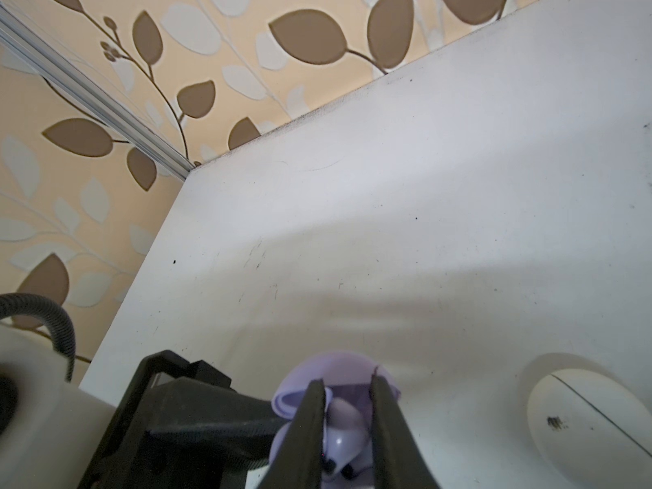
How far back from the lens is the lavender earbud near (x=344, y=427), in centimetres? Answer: 8.7 centimetres.
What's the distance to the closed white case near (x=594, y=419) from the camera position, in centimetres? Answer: 11.9 centimetres.
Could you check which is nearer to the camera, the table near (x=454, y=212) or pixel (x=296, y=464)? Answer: Pixel (x=296, y=464).
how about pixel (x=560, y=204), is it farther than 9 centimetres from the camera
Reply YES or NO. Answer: YES.
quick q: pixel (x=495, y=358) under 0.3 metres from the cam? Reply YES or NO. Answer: YES.
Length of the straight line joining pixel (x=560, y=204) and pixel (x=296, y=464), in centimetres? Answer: 22.9 centimetres.
